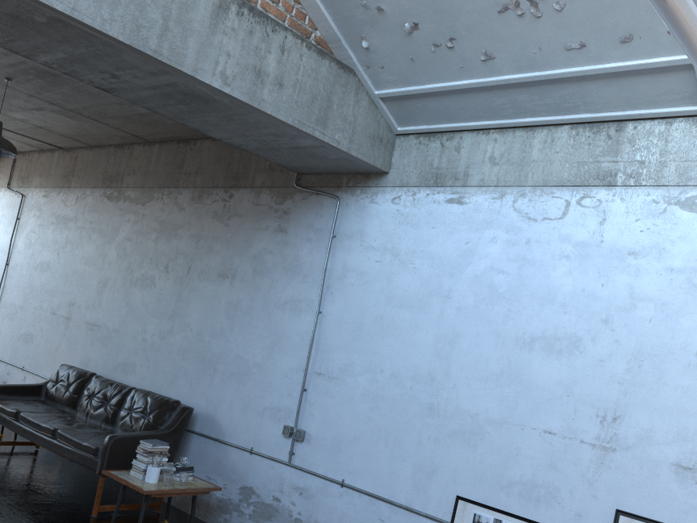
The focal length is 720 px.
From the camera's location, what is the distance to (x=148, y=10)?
4356mm

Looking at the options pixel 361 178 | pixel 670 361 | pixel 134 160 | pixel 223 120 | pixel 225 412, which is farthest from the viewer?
pixel 134 160

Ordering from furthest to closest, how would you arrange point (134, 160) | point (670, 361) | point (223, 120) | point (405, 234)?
point (134, 160) > point (405, 234) > point (223, 120) > point (670, 361)

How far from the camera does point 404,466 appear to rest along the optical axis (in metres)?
5.53

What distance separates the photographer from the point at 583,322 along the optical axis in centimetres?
486

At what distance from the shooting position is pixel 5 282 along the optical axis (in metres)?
10.6

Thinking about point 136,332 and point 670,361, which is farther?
point 136,332

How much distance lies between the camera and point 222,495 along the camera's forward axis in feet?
22.1

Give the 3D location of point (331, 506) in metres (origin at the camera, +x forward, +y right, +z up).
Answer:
(5.90, -0.14, -2.02)

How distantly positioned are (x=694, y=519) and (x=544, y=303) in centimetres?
163

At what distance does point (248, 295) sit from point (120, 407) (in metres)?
1.86

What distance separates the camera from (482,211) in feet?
18.2

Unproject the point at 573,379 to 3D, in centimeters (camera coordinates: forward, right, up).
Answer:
(482, 151, -80)

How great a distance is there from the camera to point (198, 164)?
8.08 m

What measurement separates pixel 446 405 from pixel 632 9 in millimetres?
2986

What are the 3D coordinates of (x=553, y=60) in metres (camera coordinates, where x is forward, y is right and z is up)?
(4.83, 1.38, 1.36)

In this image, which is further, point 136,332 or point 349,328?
point 136,332

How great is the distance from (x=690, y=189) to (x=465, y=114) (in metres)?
1.81

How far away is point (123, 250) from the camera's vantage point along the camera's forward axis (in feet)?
28.5

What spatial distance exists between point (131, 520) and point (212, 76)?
160 inches

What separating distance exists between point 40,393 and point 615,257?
22.0ft

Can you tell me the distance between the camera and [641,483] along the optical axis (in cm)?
442

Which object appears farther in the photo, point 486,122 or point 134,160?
point 134,160
